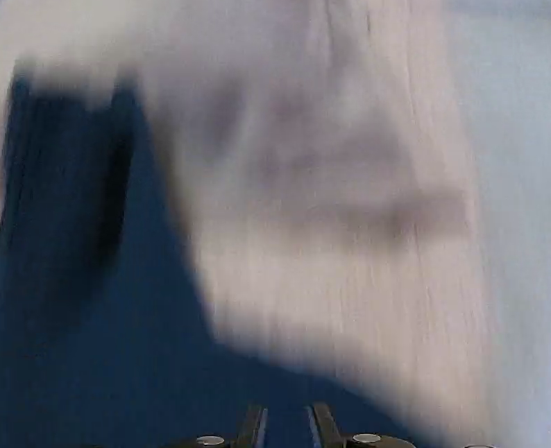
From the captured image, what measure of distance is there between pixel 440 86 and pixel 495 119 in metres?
0.053

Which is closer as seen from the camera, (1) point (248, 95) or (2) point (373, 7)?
(1) point (248, 95)

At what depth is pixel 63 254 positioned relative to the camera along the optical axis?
0.257 metres

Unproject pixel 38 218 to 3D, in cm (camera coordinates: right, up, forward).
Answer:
(-12.7, 0.6, 26.0)

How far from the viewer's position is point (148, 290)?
0.842 ft

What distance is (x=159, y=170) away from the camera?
29.8 centimetres

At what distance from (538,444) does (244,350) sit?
136 mm

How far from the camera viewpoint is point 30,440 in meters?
0.209

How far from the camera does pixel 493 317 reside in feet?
0.700

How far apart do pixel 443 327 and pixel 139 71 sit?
0.237 m

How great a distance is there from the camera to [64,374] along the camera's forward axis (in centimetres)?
23.0

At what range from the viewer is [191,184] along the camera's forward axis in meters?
0.306

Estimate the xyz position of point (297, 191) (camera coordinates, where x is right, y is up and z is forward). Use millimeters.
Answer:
(12, 18, 284)

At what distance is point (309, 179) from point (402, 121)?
7.8cm

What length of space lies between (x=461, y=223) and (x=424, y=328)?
2.51 inches

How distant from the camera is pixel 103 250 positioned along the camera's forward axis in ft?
0.876

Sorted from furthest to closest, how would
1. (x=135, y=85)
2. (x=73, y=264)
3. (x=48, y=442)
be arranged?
(x=135, y=85), (x=73, y=264), (x=48, y=442)

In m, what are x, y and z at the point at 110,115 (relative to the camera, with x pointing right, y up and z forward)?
(-0.096, 0.066, 0.291)

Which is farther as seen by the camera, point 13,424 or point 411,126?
point 411,126

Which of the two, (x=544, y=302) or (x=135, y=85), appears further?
(x=135, y=85)

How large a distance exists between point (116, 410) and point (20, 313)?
3.14 inches

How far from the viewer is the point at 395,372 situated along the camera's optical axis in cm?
21.0

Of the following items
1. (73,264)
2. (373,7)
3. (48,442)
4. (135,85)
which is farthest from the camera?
(373,7)
